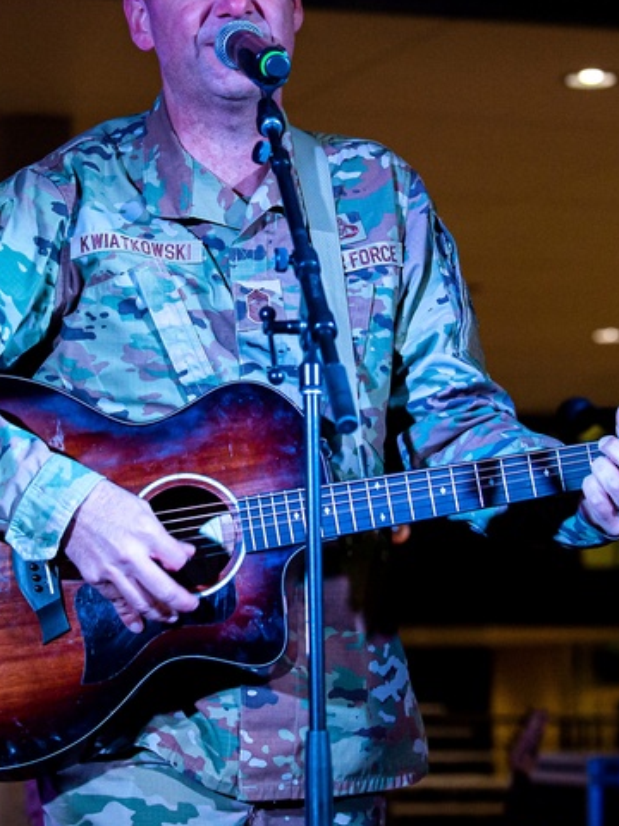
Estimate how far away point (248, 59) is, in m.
2.58
